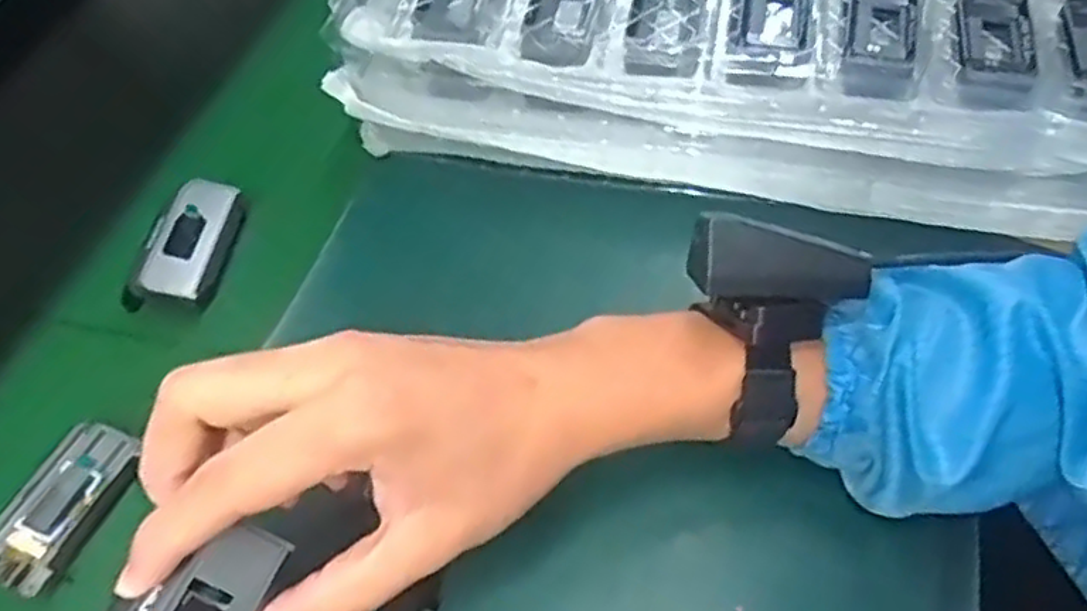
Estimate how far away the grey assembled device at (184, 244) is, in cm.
45.9
